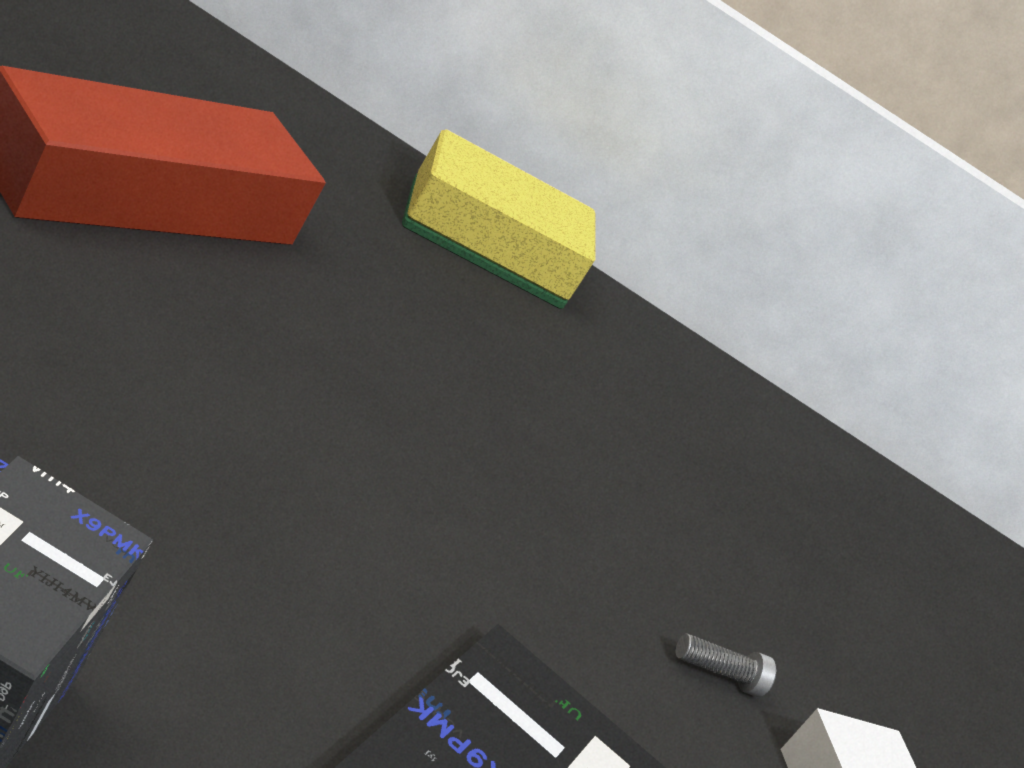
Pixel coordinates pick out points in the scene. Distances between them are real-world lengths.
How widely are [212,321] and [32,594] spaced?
0.293 meters

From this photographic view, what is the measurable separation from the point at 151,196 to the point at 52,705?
306 mm

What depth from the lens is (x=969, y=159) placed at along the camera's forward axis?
2.742 meters

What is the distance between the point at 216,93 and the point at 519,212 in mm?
186

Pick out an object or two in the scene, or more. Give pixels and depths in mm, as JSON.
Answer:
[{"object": "sponge", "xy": [501, 219], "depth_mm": 881}, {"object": "block", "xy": [149, 161], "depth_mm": 714}]

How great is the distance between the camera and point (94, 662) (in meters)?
0.519

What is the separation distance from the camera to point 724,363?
3.179 feet

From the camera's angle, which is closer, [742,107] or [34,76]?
[34,76]

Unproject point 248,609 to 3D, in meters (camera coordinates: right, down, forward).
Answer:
(-0.096, 0.082, 0.577)

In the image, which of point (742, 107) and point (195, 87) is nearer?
point (195, 87)

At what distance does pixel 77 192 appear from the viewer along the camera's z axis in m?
0.704

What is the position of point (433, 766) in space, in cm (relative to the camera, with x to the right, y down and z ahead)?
(-2.7, 13.1, 54.4)

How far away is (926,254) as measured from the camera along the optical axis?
3.136ft

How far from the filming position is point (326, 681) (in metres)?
0.568

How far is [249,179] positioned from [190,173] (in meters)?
0.033

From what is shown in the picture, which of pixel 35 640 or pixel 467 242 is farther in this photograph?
pixel 467 242

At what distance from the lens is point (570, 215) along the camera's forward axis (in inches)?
36.26

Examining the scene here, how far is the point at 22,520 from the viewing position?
0.454 meters
